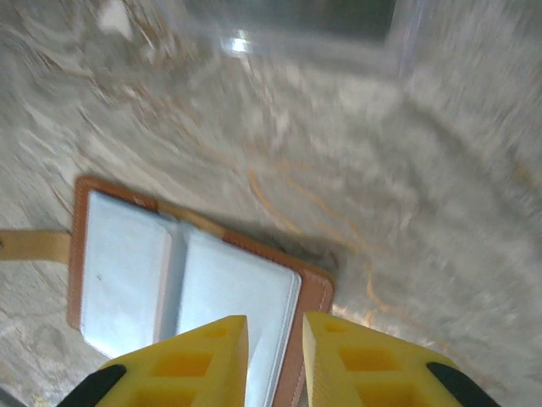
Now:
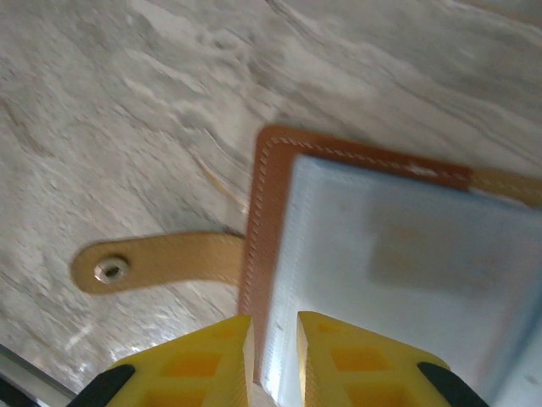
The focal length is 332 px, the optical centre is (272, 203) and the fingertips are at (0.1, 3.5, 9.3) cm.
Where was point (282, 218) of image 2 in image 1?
[86, 223]
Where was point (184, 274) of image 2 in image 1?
[38, 255]
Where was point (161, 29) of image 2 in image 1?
[38, 121]
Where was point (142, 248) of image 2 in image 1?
[11, 235]
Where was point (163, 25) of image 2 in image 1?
[39, 120]
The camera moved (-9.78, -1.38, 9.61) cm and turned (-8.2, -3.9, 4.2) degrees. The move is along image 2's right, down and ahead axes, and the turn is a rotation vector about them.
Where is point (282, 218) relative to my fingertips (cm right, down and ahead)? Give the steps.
In image 1: (86, 223)
Lens distortion: small
Without the rotation = (86, 223) rotated by (8.2, 3.9, -4.2) degrees = (115, 188)
Parallax in x = 115 - 282 = -167 px
Pixels from centre = 115 - 272 = -157 px
Depth = (focal length * move right - pixels from centre * move ahead) / parallax = (332 * (-9.78) - (-157) * 9.61) / (-167) = (-3246.96 - (-1508.77)) / (-167) = -1738.19 / (-167) = 10.4 cm
Right of the camera = (x - centre x) * depth / focal length = (282 - 272) * 10.4 / 332 = 0.3 cm
Down from the camera = (y - centre y) * depth / focal length = (218 - 203) * 10.4 / 332 = 0.5 cm
From the fingertips = (right, down, depth) - fingertips = (0.3, 0.5, 10.4) - (0.1, 3.5, 9.3) = (0.2, -3.0, 1.1) cm
Between the fingers? no
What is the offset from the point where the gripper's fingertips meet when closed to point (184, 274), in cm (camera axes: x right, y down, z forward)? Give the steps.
In image 1: (38, 255)
Lens distortion: small
Without the rotation = (38, 255) rotated by (8.2, 3.9, -4.2) degrees = (76, 221)
Parallax in x = 76 - 184 = -108 px
Pixels from centre = 76 - 272 = -196 px
Depth = (focal length * move right - pixels from centre * move ahead) / parallax = (332 * (-9.78) - (-196) * 9.61) / (-108) = (-3246.96 - (-1883.56)) / (-108) = -1363.4 / (-108) = 12.6 cm
Right of the camera = (x - centre x) * depth / focal length = (184 - 272) * 12.6 / 332 = -3.3 cm
Down from the camera = (y - centre y) * depth / focal length = (274 - 203) * 12.6 / 332 = 2.7 cm
From the fingertips = (right, down, depth) - fingertips = (-3.3, 2.7, 12.6) - (0.1, 3.5, 9.3) = (-3.4, -0.8, 3.3) cm
Between the fingers? no
